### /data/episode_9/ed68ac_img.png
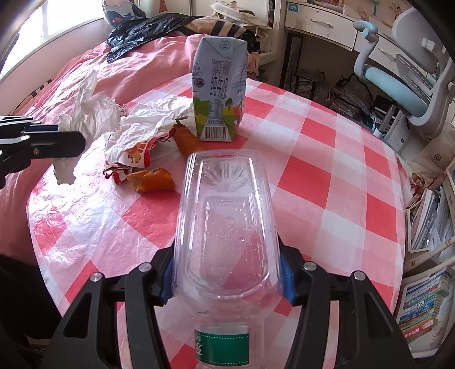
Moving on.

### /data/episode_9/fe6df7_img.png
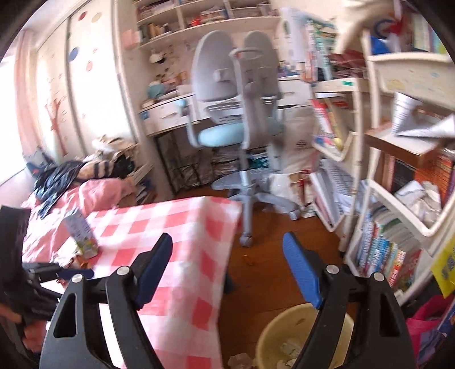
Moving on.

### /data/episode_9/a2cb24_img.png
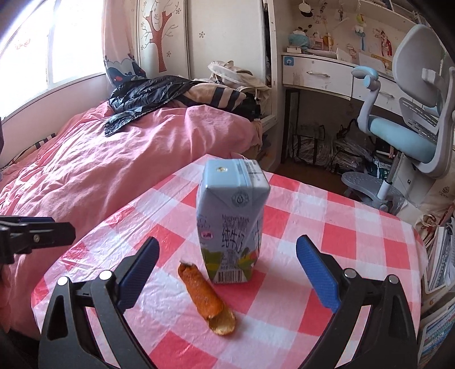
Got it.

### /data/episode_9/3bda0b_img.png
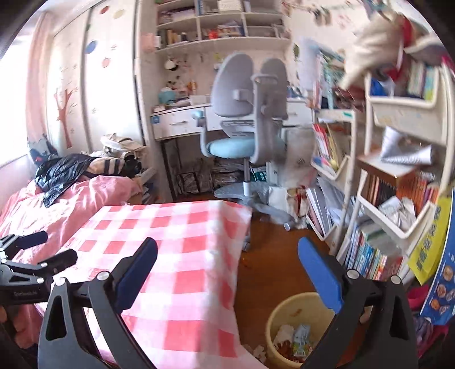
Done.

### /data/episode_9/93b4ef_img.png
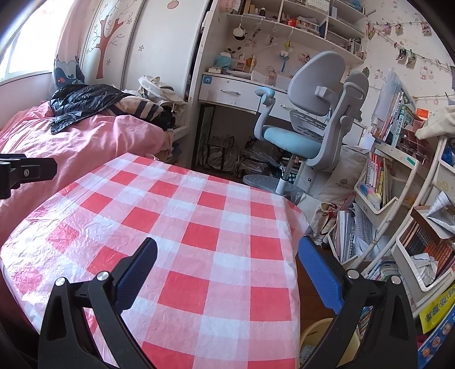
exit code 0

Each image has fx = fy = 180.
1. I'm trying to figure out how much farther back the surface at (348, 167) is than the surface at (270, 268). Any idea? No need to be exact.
48 cm
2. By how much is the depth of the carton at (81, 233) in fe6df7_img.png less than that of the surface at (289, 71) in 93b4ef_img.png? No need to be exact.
98 cm
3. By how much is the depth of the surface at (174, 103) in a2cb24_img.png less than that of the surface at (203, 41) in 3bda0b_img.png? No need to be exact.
48 cm
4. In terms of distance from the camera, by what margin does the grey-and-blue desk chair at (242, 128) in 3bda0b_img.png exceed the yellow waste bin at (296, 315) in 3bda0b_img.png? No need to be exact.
39 cm
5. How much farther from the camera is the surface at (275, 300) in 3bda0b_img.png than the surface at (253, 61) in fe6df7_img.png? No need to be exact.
13 cm
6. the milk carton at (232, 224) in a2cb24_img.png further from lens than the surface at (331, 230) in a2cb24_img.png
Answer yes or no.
no
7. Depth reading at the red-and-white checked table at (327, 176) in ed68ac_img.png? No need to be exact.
19 cm
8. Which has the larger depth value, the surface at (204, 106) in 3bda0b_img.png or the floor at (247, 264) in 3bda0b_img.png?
the surface at (204, 106) in 3bda0b_img.png
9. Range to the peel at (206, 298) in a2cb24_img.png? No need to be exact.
15 cm
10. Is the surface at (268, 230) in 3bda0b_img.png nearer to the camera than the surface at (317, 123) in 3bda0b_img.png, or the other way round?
the surface at (317, 123) in 3bda0b_img.png
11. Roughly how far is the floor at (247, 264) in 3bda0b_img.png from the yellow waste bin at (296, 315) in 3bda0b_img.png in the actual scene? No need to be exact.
45 cm
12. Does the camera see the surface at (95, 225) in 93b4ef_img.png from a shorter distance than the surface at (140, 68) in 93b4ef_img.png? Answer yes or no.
yes
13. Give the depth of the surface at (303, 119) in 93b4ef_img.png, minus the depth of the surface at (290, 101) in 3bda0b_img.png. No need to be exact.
-49 cm
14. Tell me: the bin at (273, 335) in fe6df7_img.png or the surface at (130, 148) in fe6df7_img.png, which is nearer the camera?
the bin at (273, 335) in fe6df7_img.png
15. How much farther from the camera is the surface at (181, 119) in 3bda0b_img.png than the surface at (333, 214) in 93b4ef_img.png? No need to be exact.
37 cm
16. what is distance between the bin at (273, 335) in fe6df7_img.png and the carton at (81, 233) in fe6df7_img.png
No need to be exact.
51 cm
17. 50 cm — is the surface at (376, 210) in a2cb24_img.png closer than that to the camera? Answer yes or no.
yes
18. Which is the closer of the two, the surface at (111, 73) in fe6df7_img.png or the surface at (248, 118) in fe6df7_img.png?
the surface at (248, 118) in fe6df7_img.png
